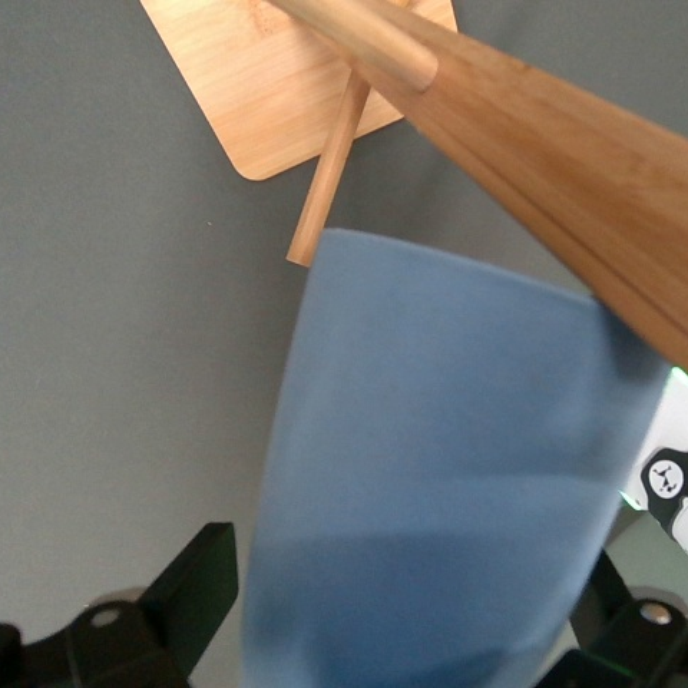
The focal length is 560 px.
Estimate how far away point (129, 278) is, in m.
0.37
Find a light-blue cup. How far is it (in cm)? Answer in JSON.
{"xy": [467, 404], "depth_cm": 9.2}
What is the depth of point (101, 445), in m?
0.44
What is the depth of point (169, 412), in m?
0.44
